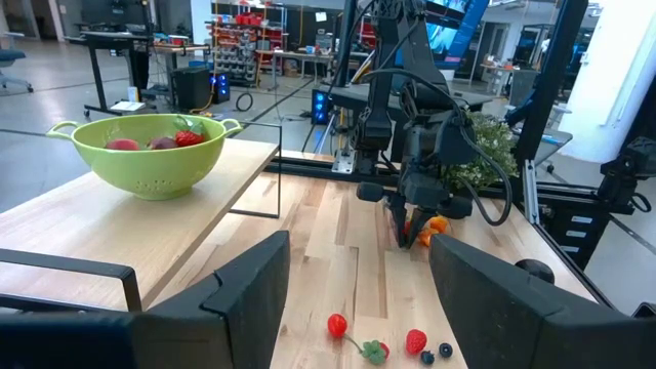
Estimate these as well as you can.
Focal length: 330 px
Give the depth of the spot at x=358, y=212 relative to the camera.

66.5 cm

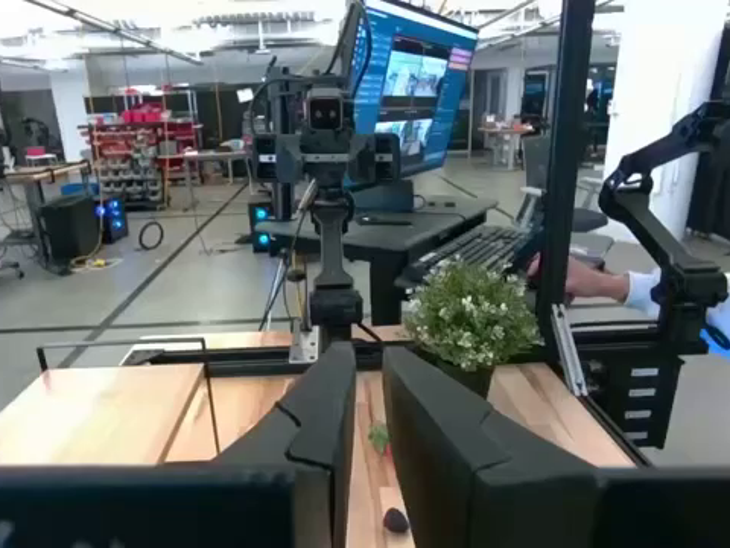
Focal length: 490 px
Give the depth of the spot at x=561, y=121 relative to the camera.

58.2 cm

